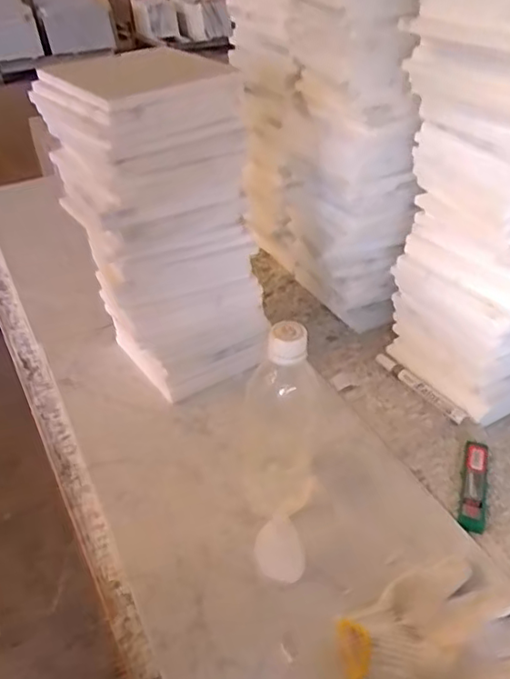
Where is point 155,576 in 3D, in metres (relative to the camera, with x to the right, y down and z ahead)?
(-0.089, 0.213, 0.512)

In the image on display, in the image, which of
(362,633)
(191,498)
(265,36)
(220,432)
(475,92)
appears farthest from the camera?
(265,36)

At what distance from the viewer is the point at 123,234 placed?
1.910 ft

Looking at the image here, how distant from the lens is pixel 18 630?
1.283 metres

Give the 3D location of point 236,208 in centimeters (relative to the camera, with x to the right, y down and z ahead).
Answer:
(-2.0, -14.1, 63.6)

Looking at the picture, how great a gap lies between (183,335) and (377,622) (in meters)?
0.357

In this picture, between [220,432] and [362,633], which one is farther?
[220,432]

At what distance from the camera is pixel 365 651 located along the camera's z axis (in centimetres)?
43.2

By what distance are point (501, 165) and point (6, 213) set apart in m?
1.122

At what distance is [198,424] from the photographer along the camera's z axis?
663mm

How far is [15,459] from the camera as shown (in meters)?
1.771

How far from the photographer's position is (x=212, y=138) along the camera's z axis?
0.584 metres

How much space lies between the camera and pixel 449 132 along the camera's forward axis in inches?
22.89

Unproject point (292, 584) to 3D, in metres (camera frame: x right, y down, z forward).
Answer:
(0.033, 0.219, 0.510)

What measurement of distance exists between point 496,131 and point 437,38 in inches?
4.05

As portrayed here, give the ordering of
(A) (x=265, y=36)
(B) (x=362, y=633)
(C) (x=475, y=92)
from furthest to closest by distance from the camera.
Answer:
(A) (x=265, y=36), (C) (x=475, y=92), (B) (x=362, y=633)

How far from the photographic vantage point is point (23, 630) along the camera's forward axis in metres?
1.285

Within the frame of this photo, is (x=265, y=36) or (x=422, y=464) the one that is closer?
(x=422, y=464)

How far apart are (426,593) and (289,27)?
2.054 feet

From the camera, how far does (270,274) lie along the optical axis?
3.162 feet

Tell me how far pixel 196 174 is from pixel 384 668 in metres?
0.469

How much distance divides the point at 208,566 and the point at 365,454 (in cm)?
22.1

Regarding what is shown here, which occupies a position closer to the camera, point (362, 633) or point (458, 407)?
point (362, 633)
